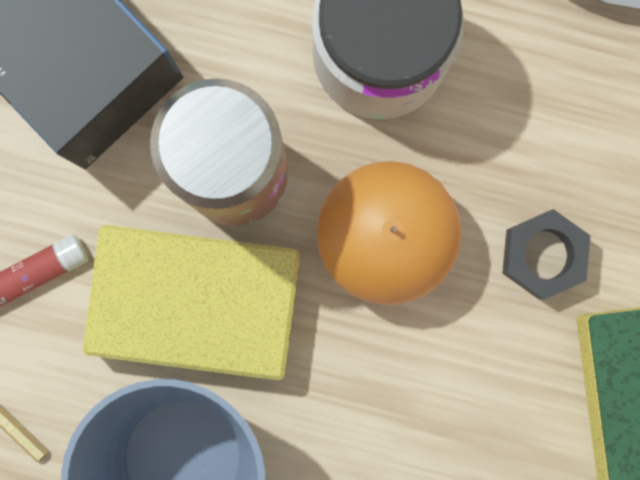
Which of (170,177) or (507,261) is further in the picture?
(507,261)

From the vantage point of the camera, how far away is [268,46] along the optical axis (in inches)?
25.93

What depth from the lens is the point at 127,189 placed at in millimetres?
655

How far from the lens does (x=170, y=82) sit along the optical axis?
642 mm

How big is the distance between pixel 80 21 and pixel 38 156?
0.097m

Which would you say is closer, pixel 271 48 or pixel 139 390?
pixel 139 390

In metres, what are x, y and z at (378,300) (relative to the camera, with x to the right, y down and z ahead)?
(0.027, 0.028, 0.612)

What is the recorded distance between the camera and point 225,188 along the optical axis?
20.51 inches

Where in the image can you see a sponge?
[191, 302]

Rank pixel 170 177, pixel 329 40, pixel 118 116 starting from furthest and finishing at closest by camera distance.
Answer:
pixel 118 116, pixel 329 40, pixel 170 177

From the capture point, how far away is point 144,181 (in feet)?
2.150

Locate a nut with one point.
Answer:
[572, 245]

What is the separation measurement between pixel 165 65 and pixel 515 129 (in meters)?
0.180

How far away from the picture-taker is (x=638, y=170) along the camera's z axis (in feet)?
2.155

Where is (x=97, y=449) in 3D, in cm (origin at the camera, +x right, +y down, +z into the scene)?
(-10.2, 9.6, 59.6)

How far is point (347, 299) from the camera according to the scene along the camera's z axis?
25.71 inches

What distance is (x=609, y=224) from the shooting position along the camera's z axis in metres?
0.655

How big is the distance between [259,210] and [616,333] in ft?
0.588

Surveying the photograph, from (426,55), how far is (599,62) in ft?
0.447
